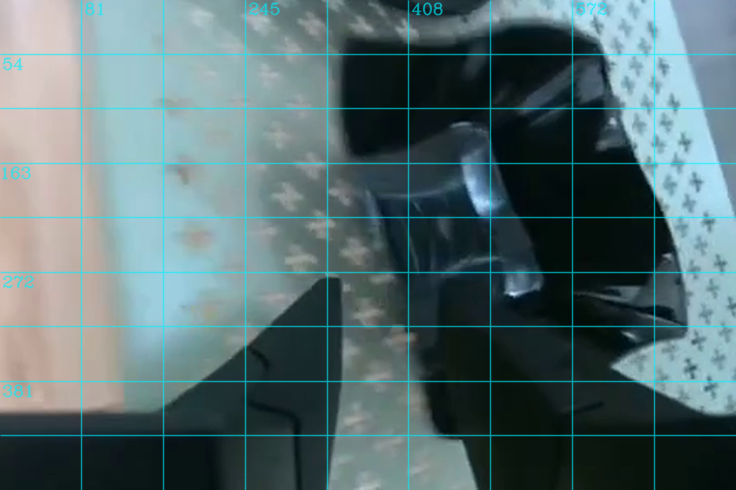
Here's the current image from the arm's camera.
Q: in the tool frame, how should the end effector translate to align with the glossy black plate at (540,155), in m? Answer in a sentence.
Aligning the claw with the glossy black plate at (540,155) in the tool frame takes 0.034 metres right and 0.024 metres up.
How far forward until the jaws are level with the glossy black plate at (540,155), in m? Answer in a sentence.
Along where the gripper points, the separation between its tips and the glossy black plate at (540,155) is 0.022 metres.
